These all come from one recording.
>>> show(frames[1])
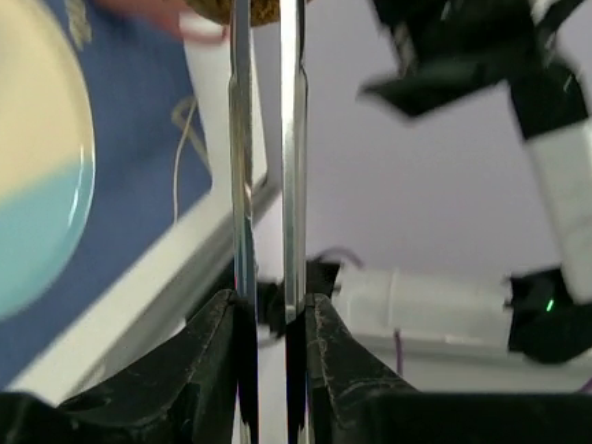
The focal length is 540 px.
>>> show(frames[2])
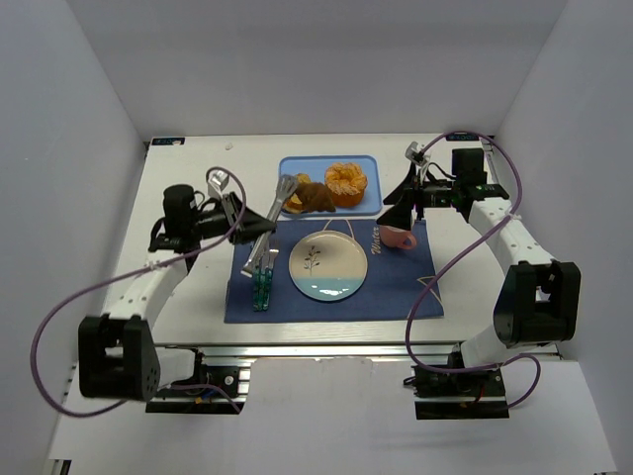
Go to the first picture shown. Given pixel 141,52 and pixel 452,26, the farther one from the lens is pixel 141,52.
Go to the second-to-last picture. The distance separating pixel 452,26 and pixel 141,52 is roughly 26.4 centimeters.
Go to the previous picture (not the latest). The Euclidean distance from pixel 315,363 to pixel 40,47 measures 34.4 centimeters.
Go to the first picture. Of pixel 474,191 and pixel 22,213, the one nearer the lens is pixel 22,213.
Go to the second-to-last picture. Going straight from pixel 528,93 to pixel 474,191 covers 41.7 centimeters.
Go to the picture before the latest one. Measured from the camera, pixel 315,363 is 9.4 centimeters away.
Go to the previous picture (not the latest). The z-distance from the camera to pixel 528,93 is 44.1 centimeters.
